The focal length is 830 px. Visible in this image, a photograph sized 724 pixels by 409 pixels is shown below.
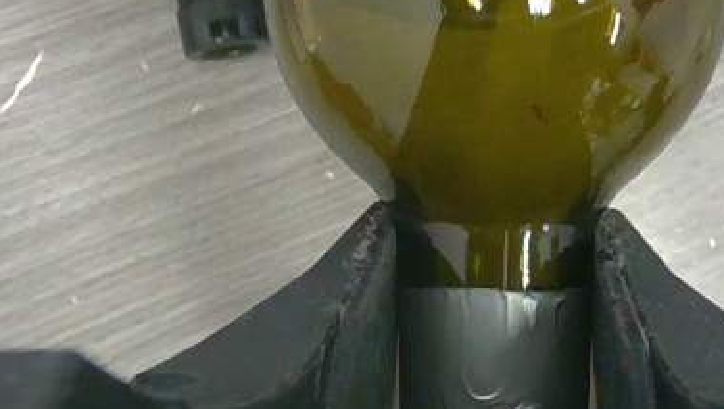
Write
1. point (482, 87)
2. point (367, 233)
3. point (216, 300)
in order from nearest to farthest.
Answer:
point (482, 87)
point (367, 233)
point (216, 300)

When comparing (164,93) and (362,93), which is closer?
(362,93)

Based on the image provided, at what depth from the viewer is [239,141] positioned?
0.315m

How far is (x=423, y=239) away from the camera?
118 millimetres

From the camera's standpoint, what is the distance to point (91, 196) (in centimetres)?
31.4

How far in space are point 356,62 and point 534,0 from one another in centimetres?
2.5

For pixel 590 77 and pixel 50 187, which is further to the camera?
pixel 50 187

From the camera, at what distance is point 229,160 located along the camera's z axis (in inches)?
12.36

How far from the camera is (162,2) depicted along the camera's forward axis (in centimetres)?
32.1

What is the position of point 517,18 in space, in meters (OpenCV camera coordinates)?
(0.019, -0.023, 0.100)

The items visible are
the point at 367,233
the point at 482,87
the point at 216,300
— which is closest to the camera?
the point at 482,87

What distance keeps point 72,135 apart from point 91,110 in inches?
0.43

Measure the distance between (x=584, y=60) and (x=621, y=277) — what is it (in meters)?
0.029

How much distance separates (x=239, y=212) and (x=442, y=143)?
211 millimetres

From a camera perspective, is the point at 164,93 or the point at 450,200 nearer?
the point at 450,200

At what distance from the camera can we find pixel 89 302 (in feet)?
1.016

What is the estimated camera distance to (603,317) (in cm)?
10.6

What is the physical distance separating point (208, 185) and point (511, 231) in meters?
0.213

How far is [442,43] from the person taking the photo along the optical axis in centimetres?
10.3

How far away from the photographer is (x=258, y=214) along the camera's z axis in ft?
1.023

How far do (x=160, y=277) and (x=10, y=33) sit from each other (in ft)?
0.344

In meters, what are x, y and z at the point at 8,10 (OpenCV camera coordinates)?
(-0.127, -0.072, 0.322)

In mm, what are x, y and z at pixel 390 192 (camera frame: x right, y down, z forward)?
(5, -2, 119)
